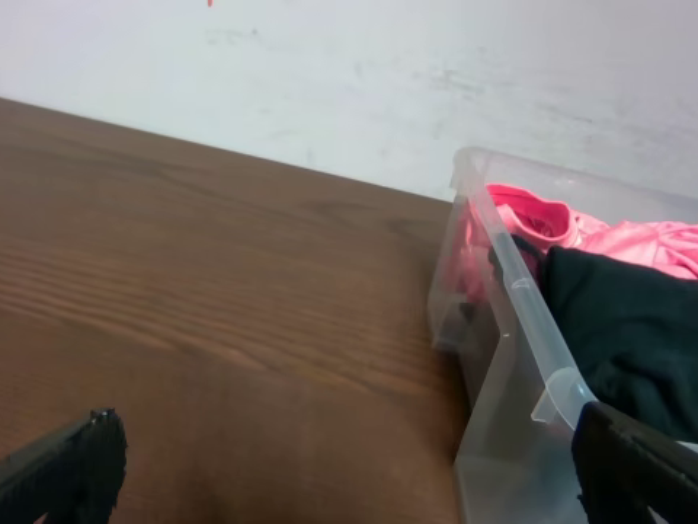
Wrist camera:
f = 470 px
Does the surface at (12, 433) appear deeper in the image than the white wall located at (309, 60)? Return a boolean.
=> False
